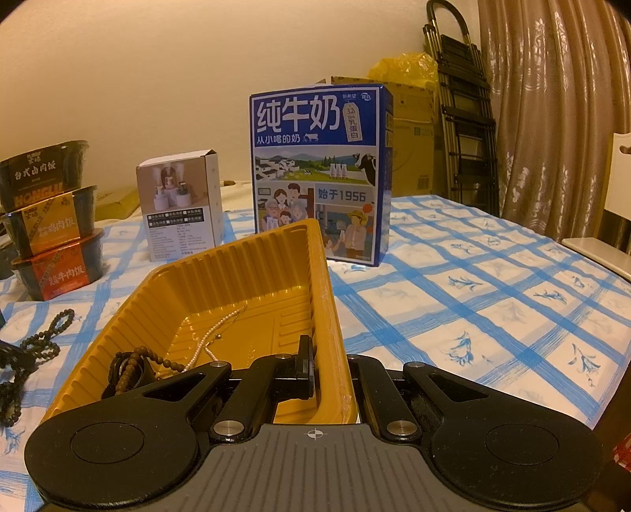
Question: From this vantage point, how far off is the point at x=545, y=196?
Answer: 1227 mm.

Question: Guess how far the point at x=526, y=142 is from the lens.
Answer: 1223 mm.

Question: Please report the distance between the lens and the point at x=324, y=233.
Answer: 473 mm.

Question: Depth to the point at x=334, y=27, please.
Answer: 1079 mm.

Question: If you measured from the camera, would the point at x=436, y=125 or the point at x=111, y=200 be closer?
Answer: The point at x=111, y=200.

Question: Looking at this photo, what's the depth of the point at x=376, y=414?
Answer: 62 mm.

